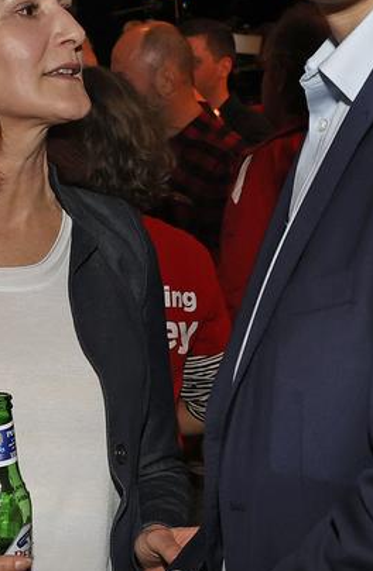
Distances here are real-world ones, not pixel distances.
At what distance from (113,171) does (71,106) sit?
673 millimetres

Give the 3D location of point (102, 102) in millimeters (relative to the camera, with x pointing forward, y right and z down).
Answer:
(2708, -169, -369)

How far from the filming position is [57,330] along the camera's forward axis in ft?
6.08

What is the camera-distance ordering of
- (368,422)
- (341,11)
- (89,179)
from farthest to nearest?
(89,179), (341,11), (368,422)

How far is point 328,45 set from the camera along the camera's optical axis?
1.34m

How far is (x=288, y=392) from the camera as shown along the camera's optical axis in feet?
3.67

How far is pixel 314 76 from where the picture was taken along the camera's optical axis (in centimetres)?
136

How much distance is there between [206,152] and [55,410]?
10.8 ft

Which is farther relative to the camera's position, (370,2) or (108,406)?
(108,406)

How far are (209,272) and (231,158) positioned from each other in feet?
7.05

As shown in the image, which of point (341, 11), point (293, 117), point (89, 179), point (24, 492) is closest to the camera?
point (341, 11)

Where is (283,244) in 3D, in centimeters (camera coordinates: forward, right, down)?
(122, 9, -4)

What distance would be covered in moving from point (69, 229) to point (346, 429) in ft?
3.20

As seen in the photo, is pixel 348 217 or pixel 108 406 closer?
pixel 348 217

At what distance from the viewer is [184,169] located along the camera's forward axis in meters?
4.95

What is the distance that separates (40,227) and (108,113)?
2.50ft

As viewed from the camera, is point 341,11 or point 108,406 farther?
point 108,406

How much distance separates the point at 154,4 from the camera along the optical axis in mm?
15759

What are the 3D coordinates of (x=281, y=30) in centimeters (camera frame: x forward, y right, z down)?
(404, 29, -77)

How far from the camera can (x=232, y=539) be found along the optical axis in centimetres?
121

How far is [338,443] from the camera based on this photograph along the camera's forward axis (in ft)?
3.60

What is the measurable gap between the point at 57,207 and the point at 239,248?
6.81 ft

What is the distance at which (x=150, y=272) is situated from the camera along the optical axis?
2030 mm
